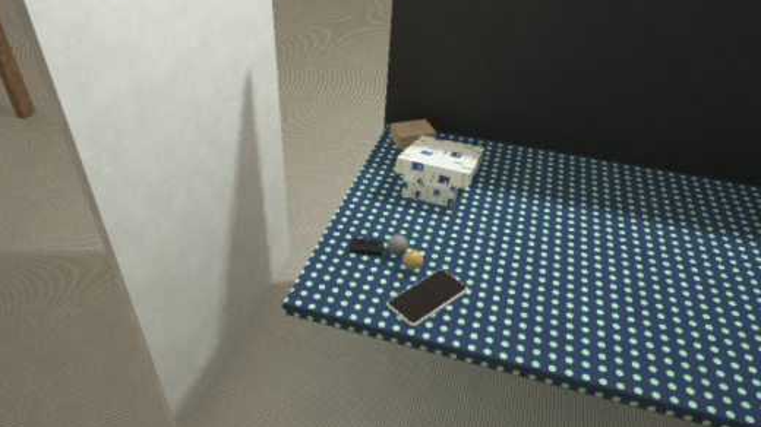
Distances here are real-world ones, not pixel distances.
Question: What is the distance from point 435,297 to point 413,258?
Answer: 9 centimeters

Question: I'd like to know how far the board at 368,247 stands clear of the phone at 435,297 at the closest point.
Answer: 10 centimeters

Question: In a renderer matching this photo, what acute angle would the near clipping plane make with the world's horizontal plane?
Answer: 53°

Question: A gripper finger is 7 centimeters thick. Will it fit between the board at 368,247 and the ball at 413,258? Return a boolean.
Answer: False

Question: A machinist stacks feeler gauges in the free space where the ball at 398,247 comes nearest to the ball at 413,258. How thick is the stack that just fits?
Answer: 1 centimeter

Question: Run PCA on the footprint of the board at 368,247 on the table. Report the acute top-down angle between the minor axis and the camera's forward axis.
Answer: 4°

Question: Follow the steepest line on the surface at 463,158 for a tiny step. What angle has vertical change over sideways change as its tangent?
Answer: 14°

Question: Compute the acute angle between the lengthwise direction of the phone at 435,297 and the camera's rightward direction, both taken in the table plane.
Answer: 42°

